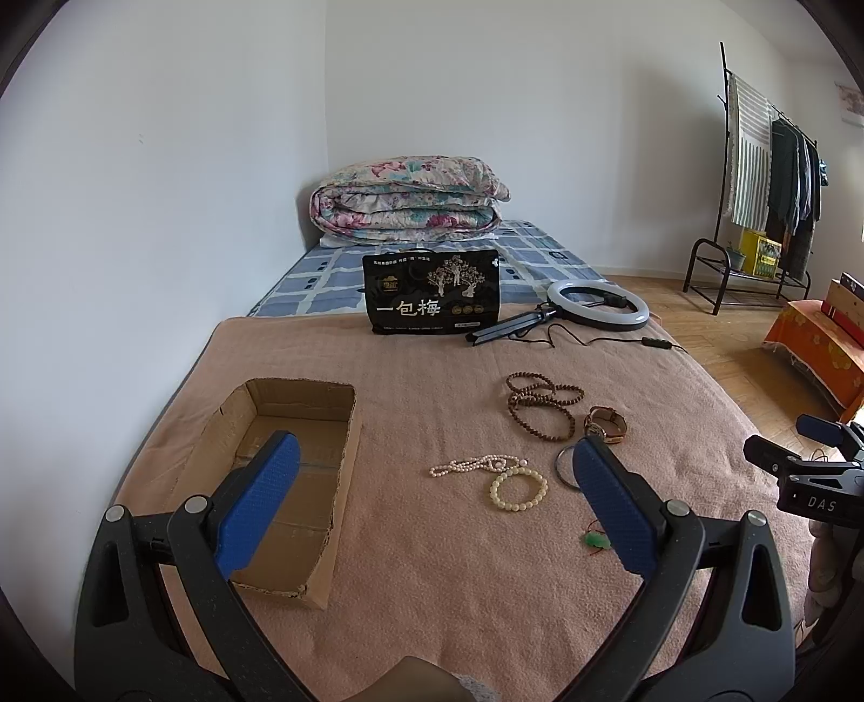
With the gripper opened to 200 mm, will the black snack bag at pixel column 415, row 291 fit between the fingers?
Yes.
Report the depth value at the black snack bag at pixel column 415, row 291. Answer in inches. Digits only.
22.9
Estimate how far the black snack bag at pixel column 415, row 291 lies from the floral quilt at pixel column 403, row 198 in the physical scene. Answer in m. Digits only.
0.726
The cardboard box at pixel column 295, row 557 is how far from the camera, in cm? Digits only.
25.2
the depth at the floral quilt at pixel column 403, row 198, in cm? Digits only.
115.3
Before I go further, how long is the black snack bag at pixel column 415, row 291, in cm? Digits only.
23.8
